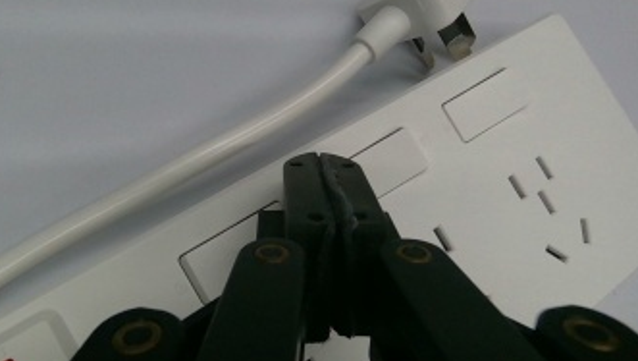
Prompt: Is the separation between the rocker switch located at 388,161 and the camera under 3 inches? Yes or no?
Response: no

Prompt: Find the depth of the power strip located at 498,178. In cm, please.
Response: about 12.9 centimetres

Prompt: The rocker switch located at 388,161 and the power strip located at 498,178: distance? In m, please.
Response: about 0.036 metres

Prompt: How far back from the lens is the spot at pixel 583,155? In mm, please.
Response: about 140 millimetres

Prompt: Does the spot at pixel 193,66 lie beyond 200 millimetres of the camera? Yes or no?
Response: no

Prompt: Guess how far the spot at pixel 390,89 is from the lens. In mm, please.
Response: about 154 millimetres

